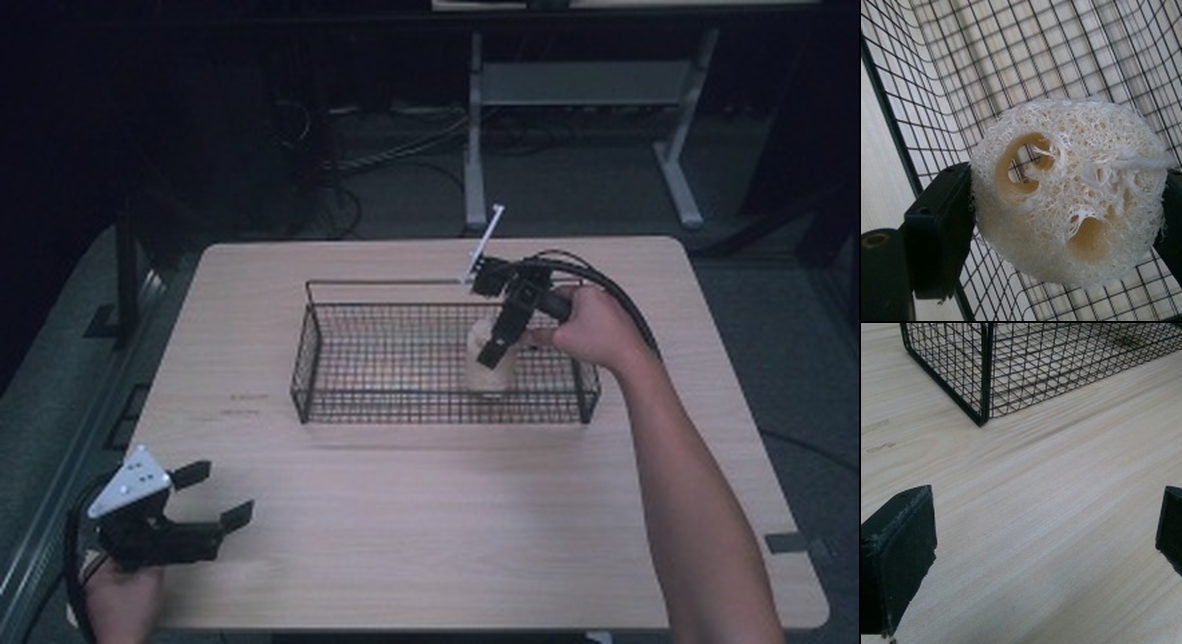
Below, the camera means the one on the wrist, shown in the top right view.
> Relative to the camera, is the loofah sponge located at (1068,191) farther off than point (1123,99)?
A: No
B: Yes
A
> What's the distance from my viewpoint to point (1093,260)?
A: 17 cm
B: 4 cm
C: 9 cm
C
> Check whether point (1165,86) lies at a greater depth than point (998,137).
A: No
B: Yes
B
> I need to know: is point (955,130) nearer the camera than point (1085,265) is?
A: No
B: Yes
A
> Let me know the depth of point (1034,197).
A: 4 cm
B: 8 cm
B
